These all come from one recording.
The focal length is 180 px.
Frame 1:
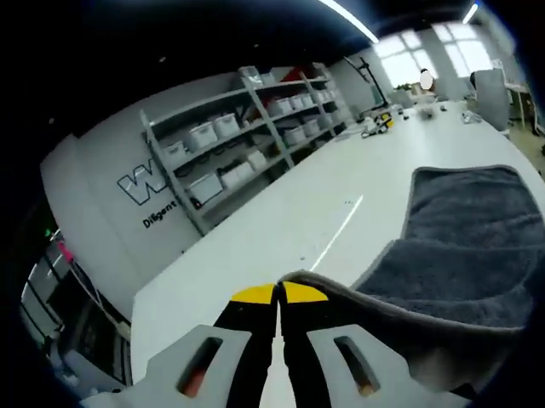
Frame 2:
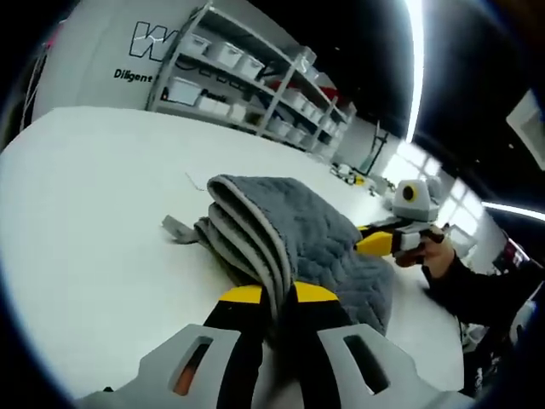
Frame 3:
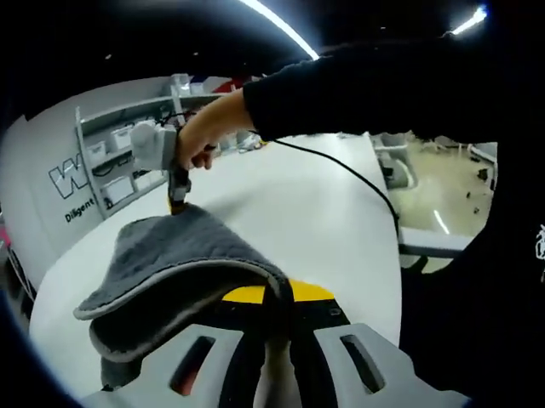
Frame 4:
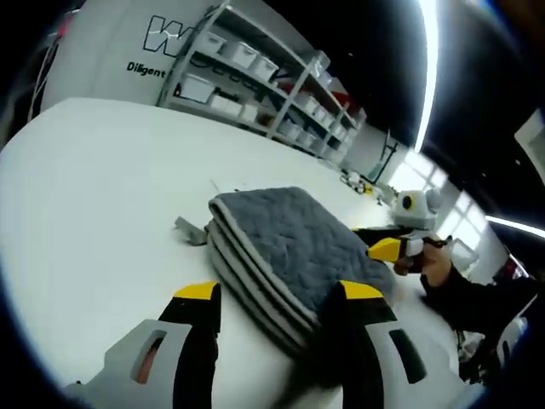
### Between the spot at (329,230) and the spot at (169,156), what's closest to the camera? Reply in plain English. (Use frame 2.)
That would be the spot at (329,230).

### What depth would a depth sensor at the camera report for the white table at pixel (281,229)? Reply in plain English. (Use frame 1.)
The camera is 1.6ft from the white table at pixel (281,229).

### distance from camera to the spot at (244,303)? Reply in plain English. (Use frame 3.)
0.3ft from the camera.

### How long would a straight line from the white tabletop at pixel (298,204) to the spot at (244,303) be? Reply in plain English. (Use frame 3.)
Close to 0.6ft.

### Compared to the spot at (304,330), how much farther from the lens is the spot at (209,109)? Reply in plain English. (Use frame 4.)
Roughly 5.5ft.

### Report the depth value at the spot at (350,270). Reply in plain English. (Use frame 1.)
Depth: 0.8ft.

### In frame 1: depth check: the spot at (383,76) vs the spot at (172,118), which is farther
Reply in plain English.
The spot at (383,76) is deeper.

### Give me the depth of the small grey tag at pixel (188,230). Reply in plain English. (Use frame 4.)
Around 0.5ft.

